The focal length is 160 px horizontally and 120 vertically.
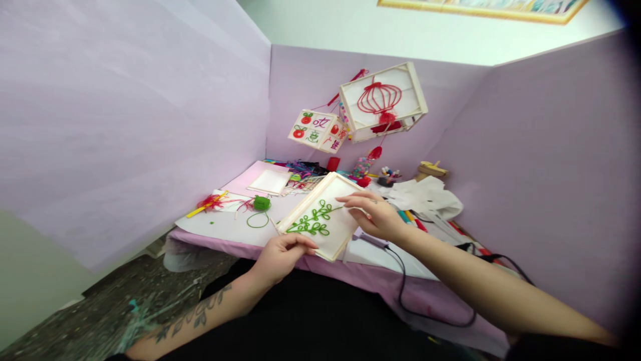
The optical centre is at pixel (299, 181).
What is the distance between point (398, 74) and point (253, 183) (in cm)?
62.5

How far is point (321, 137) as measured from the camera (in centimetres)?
54.7

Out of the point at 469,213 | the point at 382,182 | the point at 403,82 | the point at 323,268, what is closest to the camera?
the point at 323,268

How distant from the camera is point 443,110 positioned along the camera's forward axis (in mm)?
641

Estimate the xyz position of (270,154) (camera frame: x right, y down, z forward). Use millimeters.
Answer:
(-164, -198, 883)

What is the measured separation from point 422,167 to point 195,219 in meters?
0.794

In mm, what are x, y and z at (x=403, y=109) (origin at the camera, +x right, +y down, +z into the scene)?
(289, -266, 441)

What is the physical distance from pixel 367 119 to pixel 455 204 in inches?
17.81

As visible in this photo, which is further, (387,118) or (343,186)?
(387,118)

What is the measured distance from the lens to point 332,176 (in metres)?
0.344

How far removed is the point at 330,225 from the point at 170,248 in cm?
39.9

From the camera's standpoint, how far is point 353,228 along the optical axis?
1.040 ft

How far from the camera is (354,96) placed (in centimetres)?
48.1

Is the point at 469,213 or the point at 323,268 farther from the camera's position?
the point at 469,213

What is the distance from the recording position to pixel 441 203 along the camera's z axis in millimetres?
522

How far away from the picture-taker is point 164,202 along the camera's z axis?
1.076ft

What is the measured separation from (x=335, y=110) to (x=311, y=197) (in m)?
0.545

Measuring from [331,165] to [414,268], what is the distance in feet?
1.908

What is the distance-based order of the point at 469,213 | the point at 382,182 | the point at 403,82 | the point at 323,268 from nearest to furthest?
the point at 323,268 < the point at 403,82 < the point at 469,213 < the point at 382,182

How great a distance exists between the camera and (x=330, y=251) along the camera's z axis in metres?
0.292

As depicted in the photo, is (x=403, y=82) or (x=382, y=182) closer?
(x=403, y=82)

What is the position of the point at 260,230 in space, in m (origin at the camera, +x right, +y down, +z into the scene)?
(-0.102, 0.169, 0.400)

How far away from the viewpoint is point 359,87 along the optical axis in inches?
18.80
